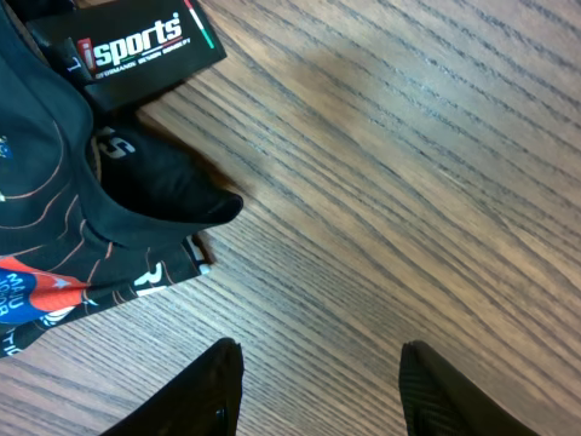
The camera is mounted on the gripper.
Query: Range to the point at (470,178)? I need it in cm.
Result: 14.7
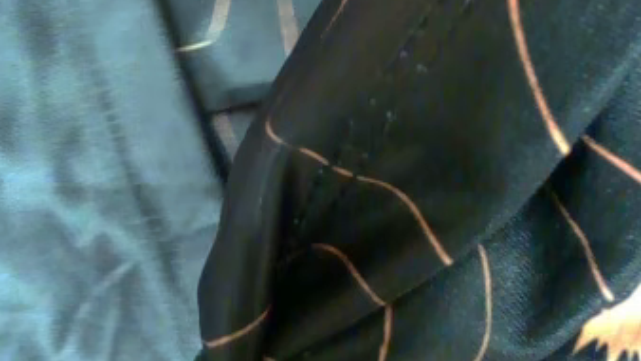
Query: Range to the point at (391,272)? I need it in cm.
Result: 7.7
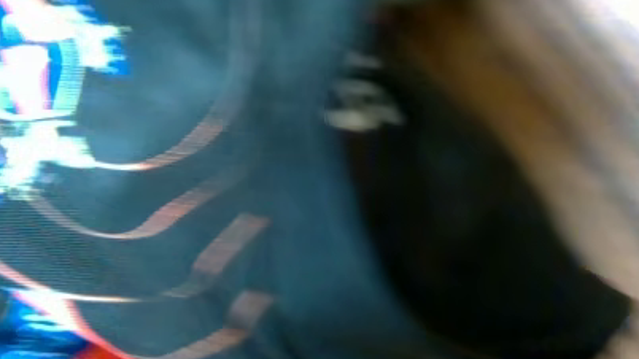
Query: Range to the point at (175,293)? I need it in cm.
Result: 9.1
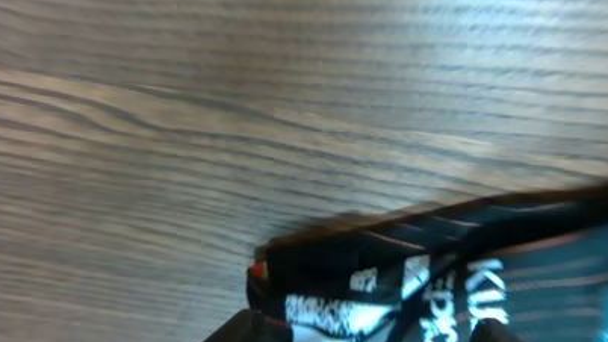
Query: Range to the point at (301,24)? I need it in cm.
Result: 17.2
